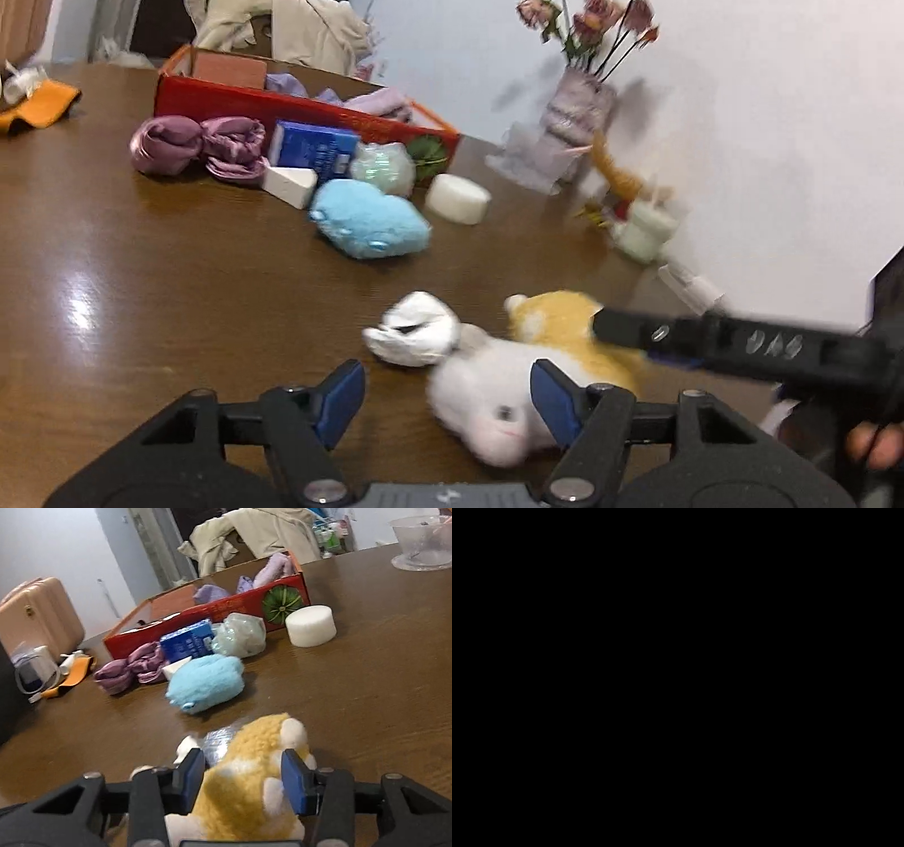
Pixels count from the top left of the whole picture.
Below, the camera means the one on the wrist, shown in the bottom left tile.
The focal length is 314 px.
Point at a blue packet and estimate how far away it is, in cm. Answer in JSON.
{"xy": [186, 641], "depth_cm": 41.1}
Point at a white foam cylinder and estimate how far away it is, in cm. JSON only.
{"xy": [311, 625], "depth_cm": 35.8}
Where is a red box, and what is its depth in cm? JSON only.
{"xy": [208, 614], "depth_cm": 43.6}
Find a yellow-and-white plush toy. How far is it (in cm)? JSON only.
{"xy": [246, 786], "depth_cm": 13.6}
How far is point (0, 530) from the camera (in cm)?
241.2
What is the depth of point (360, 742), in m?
0.22
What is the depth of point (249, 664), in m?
0.39
